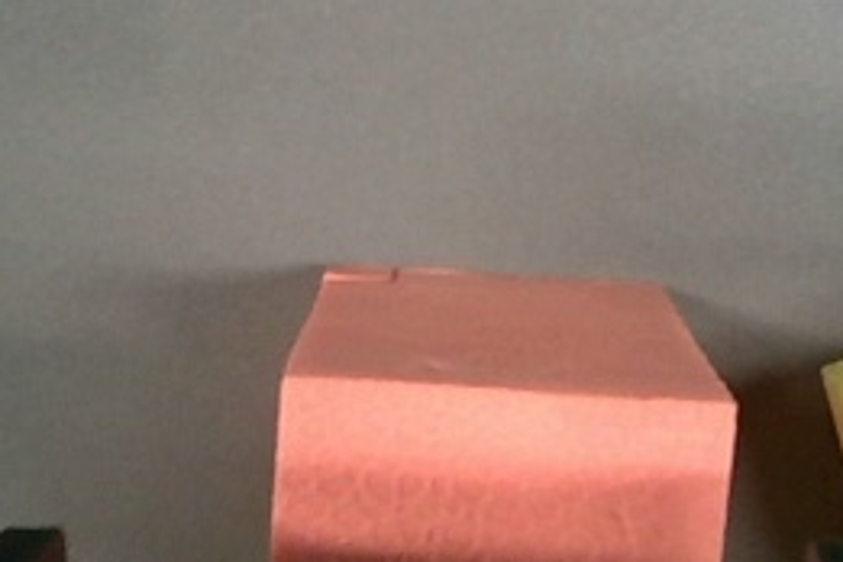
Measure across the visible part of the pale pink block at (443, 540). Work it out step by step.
True size ≈ 5.8 cm
Edge pixels: (272, 529), (717, 558)
Apparent size = √((717 - 272)² + (558 - 529)²) = 446 px
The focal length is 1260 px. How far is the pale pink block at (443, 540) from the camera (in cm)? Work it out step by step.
Depth = focal length × true size / apparent size = 1260 × 5.8 / 446 = 16.4 cm
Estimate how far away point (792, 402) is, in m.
0.227
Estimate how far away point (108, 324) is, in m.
0.218
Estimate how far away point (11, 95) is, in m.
0.213
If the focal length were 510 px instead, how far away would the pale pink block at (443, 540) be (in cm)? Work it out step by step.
Depth = focal length × true size / apparent size = 510 × 5.8 / 446 = 6.6 cm
